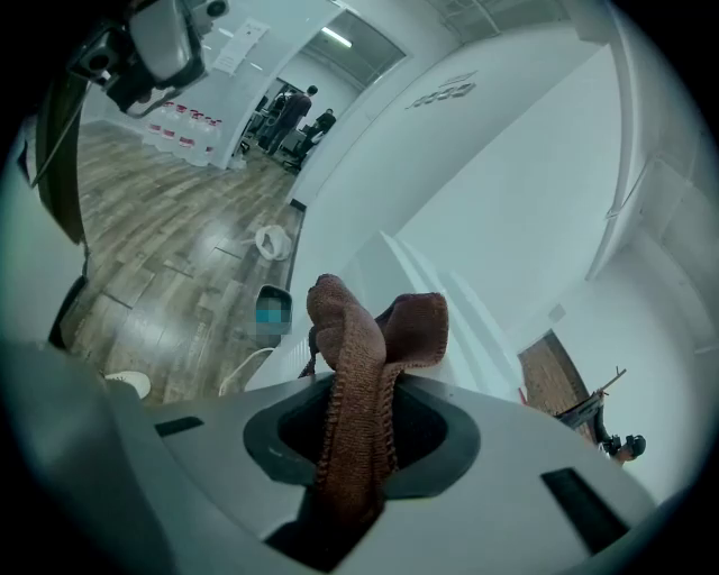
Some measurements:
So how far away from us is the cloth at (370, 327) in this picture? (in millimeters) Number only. 96
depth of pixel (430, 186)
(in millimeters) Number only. 349
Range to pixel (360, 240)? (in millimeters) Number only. 514
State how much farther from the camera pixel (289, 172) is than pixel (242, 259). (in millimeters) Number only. 1827
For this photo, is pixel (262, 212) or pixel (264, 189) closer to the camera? pixel (262, 212)
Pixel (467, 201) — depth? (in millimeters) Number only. 348
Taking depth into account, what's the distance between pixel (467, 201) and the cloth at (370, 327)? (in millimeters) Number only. 429
